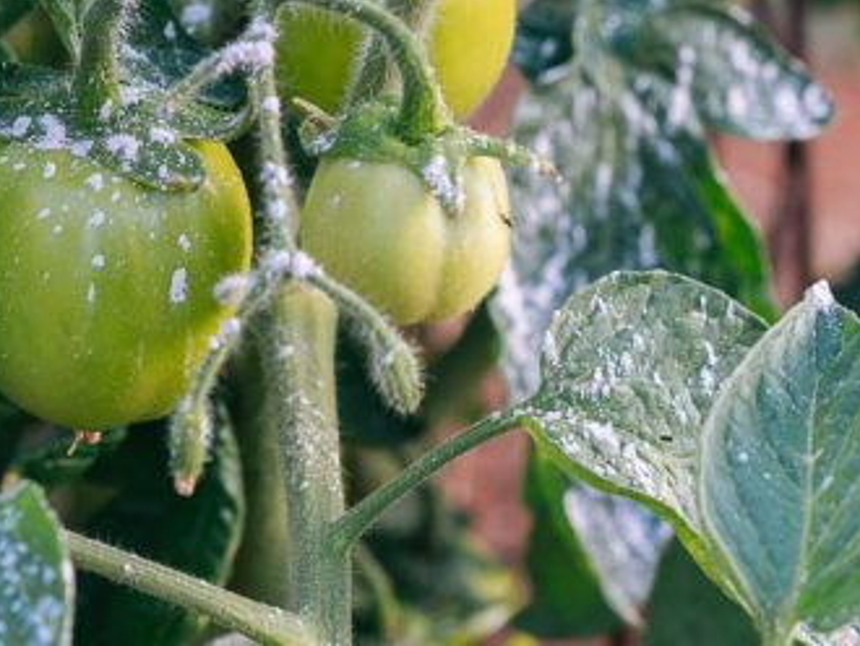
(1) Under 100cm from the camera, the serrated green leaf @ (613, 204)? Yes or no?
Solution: yes
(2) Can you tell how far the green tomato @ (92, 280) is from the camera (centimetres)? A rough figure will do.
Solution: approx. 54cm
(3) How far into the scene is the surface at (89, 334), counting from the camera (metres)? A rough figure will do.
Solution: approx. 0.55m
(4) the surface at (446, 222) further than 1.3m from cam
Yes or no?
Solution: no
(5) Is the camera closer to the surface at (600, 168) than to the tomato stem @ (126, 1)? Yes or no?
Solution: no
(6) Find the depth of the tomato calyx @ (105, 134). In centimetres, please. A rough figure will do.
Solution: approx. 55cm
